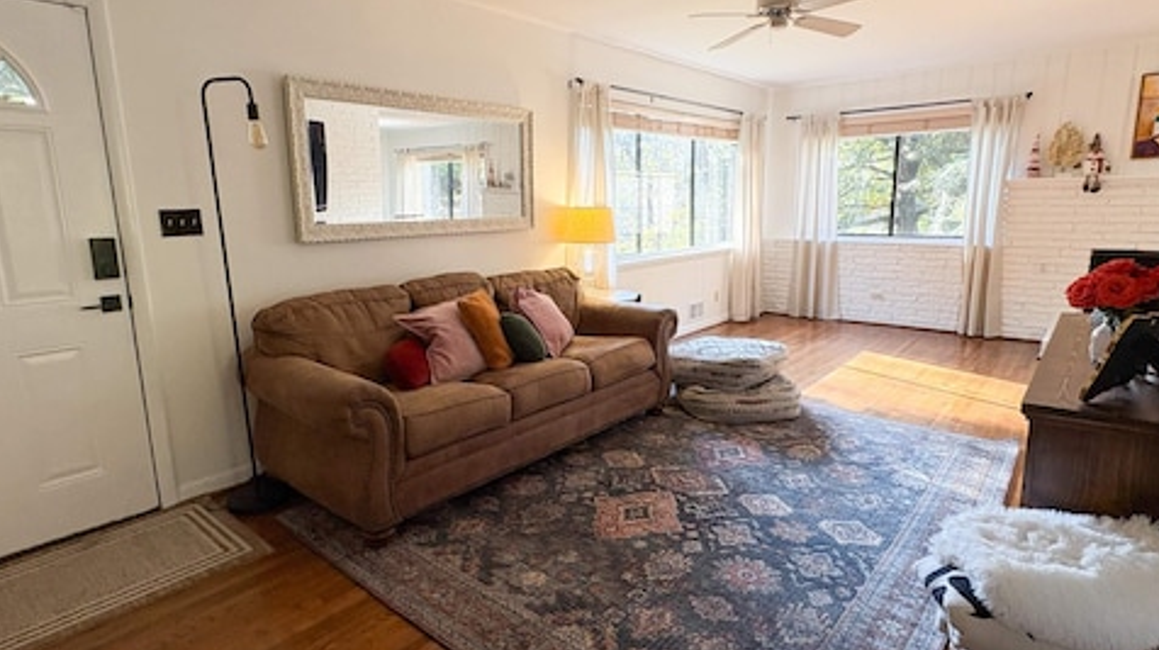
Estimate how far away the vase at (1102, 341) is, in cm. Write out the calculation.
Opposite edges: (1101, 310), (1097, 367)
Physical span ≈ 19.3 cm
Span in the image = √((1101 - 1097)² + (367 - 310)²) = 57 px
Focal length ≈ 640 px
Distance = focal length · physical span / span in the image = 640 · 19.3 / 57 = 216.7 cm
